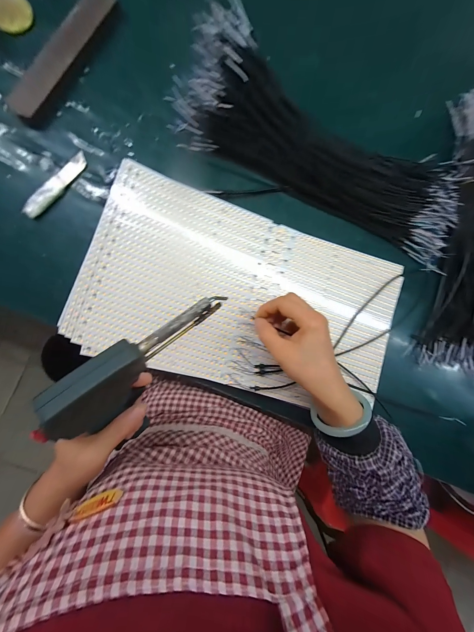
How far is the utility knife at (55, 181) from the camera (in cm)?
30.1
